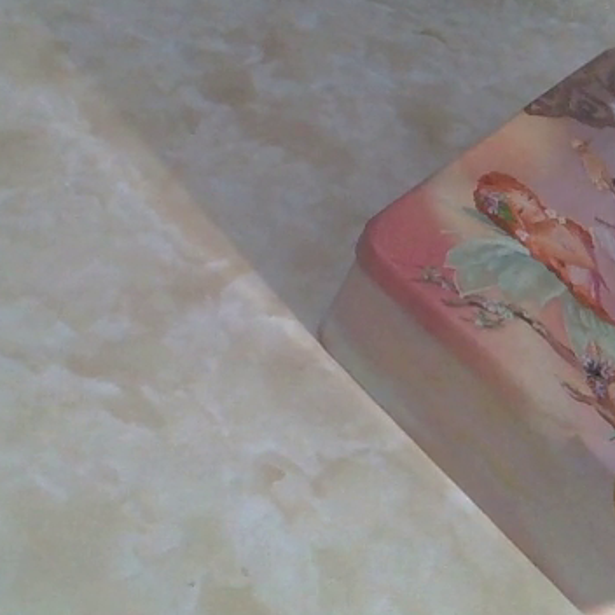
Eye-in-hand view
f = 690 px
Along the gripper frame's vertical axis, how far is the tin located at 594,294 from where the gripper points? 81 mm down
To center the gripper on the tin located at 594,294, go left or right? Right
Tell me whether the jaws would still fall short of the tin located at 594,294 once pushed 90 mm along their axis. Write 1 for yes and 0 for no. 1
